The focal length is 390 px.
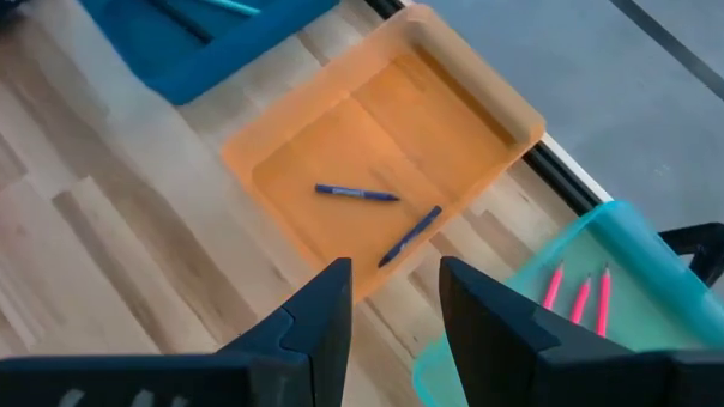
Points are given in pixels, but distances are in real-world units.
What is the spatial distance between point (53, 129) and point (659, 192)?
65.89 inches

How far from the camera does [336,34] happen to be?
1.498ft

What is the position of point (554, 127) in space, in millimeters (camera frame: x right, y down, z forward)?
(696, -275, 1396)

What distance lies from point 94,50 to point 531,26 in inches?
60.00

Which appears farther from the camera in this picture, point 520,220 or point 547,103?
point 547,103

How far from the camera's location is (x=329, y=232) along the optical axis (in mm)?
399

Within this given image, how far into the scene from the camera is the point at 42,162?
0.402 meters

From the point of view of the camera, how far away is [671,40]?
1521 millimetres

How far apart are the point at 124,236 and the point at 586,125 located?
150.4 cm

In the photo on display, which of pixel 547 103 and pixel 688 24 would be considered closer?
pixel 547 103

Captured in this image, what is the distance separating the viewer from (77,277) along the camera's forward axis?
0.376 m

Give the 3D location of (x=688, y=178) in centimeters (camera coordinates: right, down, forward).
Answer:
(117.2, -8.8, 137.4)

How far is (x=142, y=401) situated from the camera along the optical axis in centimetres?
3.6

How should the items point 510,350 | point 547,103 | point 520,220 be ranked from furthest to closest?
point 547,103 > point 520,220 > point 510,350

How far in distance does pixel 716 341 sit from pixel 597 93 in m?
1.318

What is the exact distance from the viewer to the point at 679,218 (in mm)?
1333

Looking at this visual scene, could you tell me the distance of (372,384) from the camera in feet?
1.201

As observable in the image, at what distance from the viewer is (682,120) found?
143.3cm

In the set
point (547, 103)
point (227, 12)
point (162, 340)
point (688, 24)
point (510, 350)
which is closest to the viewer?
point (510, 350)

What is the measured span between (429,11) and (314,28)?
0.141 metres

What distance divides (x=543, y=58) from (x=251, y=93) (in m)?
1.385

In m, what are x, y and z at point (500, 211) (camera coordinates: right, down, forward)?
(0.148, 0.008, 0.414)

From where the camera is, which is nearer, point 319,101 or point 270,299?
point 270,299
